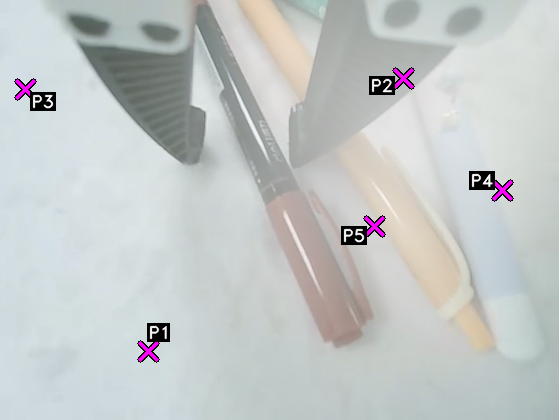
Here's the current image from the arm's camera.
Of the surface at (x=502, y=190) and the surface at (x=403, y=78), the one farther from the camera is the surface at (x=502, y=190).
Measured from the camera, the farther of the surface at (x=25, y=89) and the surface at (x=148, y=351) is the surface at (x=25, y=89).
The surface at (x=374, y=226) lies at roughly 0.137 m from the camera.
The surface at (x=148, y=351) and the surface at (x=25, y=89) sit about 0.121 m from each other.
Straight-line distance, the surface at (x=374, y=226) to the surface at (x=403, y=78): 0.058 m.
